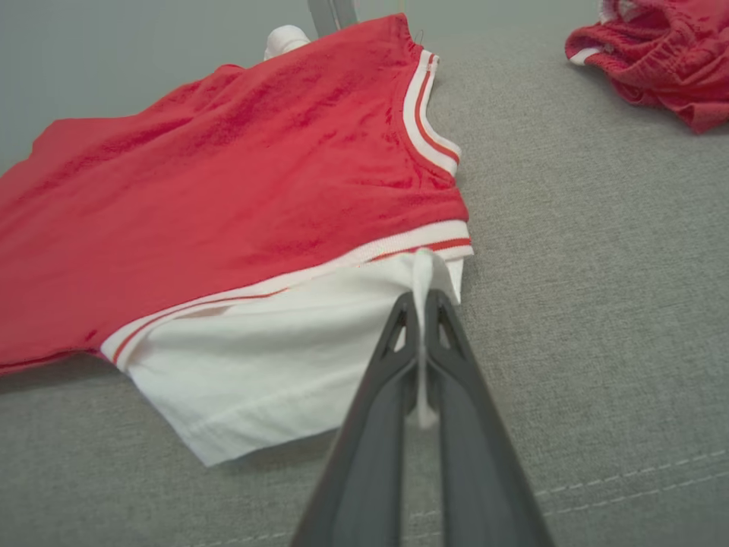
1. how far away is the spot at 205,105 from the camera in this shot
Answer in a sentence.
From the viewpoint of this photo, the spot at 205,105 is 32.1 centimeters away.
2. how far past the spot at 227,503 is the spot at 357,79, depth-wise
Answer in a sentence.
The extra depth of the spot at 357,79 over the spot at 227,503 is 13.6 centimeters.
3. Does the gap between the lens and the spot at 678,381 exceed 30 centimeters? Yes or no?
No
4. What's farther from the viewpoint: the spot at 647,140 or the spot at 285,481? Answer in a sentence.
Of the spot at 647,140 and the spot at 285,481, the one sitting further away is the spot at 647,140.
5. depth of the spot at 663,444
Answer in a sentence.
The distance from the camera to the spot at 663,444 is 12.2 centimeters.
